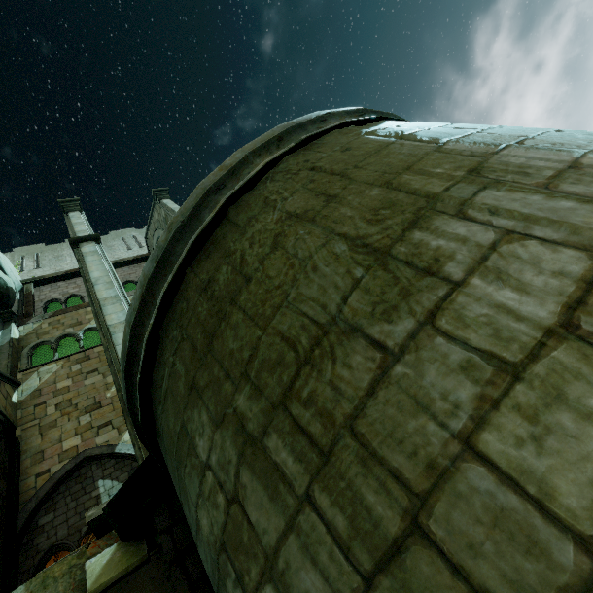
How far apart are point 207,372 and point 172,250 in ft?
3.99

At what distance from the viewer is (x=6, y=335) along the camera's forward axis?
13828 millimetres

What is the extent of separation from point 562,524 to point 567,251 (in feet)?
3.13

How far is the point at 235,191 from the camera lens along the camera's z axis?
2629 mm

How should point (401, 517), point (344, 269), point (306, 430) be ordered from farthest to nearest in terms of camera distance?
point (344, 269)
point (306, 430)
point (401, 517)

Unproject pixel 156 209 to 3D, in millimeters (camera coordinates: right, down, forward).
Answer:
(-7877, -4927, 17567)

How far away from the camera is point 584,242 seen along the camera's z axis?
48.2 inches

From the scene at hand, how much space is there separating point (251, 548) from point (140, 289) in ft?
7.22

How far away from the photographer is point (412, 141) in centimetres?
232

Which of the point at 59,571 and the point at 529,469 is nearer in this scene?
the point at 529,469

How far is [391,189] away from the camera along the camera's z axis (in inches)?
75.5

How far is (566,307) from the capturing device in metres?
1.12

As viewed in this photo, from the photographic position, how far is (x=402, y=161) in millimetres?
2102

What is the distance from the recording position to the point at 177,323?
2580 millimetres

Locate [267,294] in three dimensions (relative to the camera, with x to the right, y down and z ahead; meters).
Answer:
(-0.18, -0.02, 1.96)

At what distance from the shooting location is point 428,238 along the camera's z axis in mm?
1559

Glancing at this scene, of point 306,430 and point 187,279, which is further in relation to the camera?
point 187,279

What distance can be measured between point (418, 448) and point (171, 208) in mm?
16723

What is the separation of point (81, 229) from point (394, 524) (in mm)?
15274

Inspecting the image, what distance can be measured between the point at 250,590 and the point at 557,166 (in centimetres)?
272

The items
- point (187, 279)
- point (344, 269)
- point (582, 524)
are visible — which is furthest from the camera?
point (187, 279)

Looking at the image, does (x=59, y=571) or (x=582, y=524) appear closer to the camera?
(x=582, y=524)

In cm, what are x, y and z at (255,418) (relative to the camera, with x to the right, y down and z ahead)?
(-23, 67, 173)
